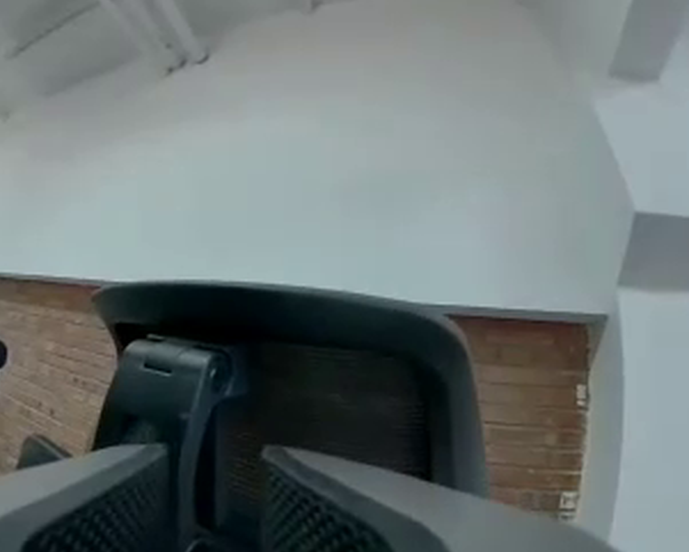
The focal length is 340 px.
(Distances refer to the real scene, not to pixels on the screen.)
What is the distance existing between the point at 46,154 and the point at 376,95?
1911 millimetres

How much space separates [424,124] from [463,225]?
1.298ft

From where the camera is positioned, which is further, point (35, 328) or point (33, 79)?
point (33, 79)

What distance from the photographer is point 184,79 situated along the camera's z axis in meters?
1.497

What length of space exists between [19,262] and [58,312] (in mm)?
409

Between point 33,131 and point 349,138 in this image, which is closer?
point 349,138

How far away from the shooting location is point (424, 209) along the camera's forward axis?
1102mm

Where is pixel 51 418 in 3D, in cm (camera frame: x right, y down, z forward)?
(-124.9, 67.1, 110.4)

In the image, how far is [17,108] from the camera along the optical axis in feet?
5.914

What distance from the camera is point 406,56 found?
1.334 meters

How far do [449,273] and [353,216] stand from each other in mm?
335

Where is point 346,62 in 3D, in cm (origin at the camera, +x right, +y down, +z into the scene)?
(5.8, -87.9, 136.3)

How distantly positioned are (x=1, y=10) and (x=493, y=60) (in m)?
2.737

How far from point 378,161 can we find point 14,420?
6.626ft

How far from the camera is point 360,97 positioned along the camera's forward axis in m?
1.286

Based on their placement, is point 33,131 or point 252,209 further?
point 33,131

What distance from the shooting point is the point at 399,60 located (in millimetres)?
1328

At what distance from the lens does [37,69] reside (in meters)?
1.567

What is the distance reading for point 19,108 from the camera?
1.815 meters

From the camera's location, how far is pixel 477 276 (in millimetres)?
1019

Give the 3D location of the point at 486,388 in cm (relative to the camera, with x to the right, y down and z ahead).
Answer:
(41.4, 31.0, 100.9)
